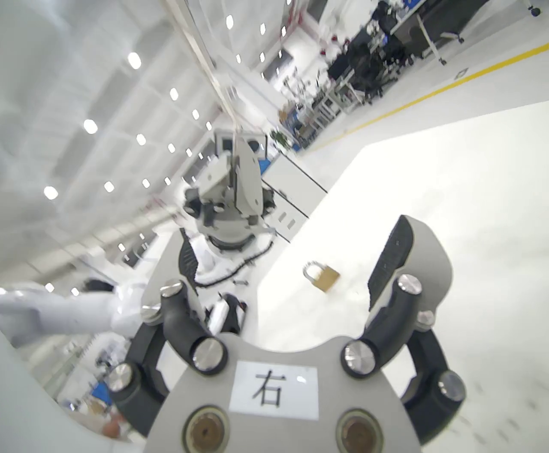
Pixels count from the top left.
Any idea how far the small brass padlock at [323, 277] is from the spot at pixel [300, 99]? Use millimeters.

Roughly 6480 mm.

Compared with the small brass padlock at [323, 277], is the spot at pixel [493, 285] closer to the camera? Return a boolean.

True

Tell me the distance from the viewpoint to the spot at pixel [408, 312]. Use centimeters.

It's 7.1 cm away.

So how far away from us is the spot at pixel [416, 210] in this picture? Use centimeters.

Around 31.8 cm.

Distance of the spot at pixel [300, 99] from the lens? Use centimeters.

Roughly 589.9 cm from the viewpoint.

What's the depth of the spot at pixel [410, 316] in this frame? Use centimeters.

Depth: 7.1 cm.

